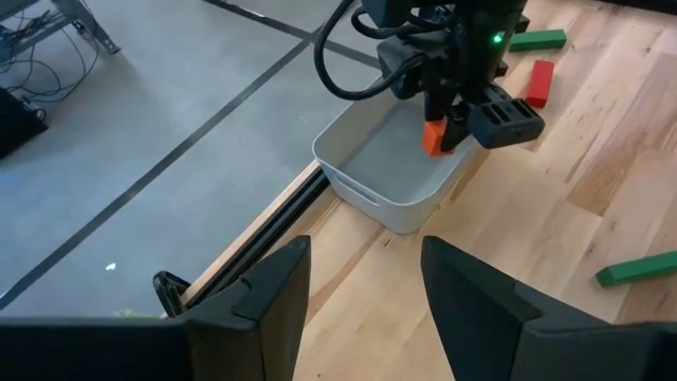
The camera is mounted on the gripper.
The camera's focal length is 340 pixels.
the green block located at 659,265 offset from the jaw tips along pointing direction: 16 cm
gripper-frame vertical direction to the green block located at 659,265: down
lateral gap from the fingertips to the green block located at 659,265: right by 27 cm
